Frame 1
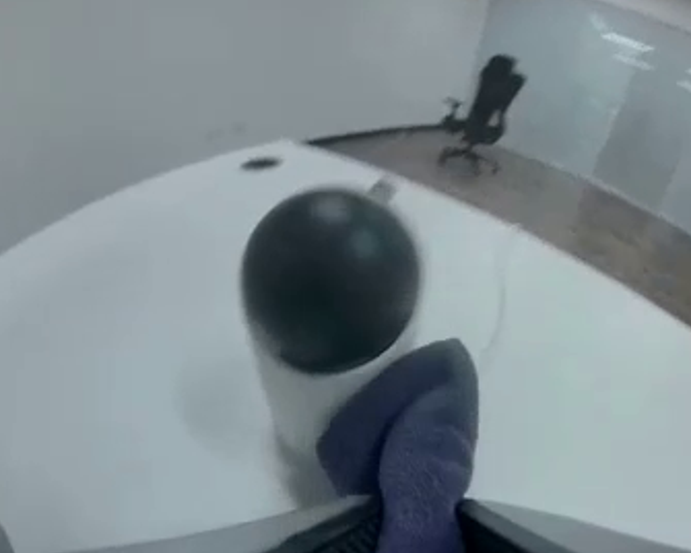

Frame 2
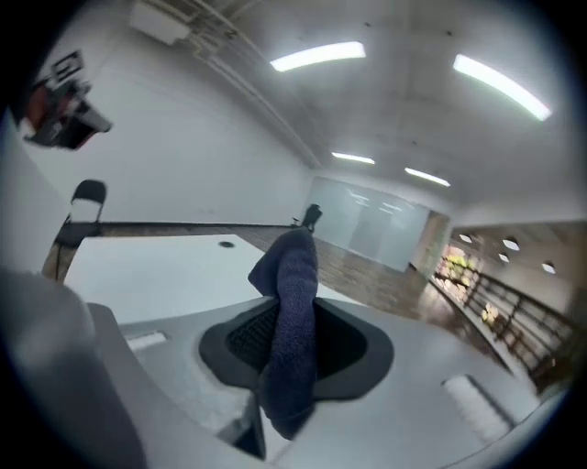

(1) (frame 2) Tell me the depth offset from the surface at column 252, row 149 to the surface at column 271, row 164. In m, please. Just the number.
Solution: 0.64
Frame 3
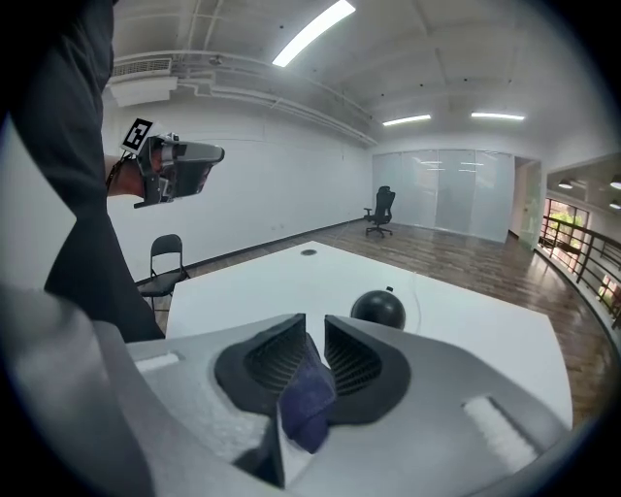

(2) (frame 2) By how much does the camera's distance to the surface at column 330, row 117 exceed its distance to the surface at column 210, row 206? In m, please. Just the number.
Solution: 0.47
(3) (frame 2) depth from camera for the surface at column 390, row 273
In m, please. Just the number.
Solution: 3.19
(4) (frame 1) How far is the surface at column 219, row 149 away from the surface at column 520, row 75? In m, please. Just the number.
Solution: 2.68
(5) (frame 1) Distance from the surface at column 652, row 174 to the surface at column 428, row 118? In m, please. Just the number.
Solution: 3.07
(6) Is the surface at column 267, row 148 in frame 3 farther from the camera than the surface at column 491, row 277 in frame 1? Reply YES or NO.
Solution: YES
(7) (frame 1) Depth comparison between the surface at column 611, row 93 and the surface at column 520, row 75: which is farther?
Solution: surface at column 611, row 93
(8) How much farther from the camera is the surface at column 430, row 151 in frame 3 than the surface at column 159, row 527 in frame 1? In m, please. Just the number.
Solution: 2.86
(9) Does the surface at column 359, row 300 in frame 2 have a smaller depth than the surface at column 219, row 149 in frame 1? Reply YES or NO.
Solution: YES
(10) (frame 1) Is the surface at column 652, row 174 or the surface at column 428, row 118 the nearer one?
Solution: surface at column 652, row 174
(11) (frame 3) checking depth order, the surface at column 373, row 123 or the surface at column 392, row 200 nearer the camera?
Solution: surface at column 392, row 200
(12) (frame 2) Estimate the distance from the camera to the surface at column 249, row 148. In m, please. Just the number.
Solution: 2.73
